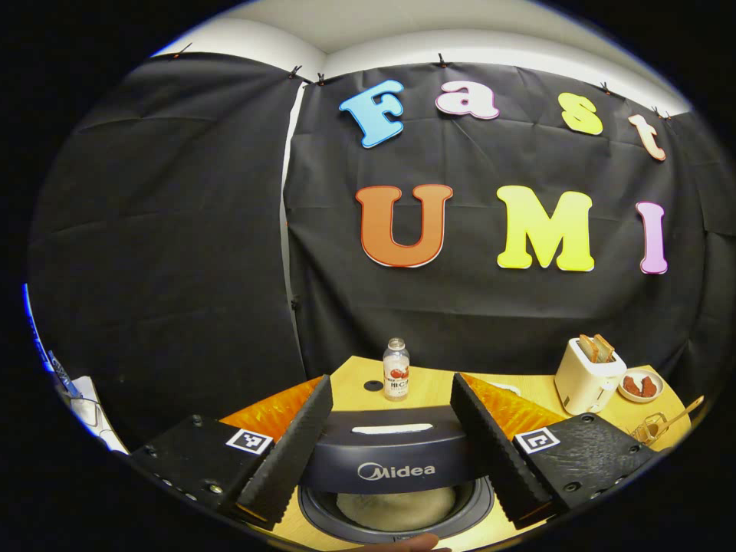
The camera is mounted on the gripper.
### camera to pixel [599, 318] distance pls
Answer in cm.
The depth is 53.1 centimeters.

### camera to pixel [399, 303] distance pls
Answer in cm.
The depth is 78.2 centimeters.

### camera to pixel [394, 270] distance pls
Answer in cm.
The depth is 77.5 centimeters.

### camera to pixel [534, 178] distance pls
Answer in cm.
The depth is 58.3 centimeters.

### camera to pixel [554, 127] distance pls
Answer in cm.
The depth is 49.8 centimeters.

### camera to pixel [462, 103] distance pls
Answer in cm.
The depth is 61.6 centimeters.

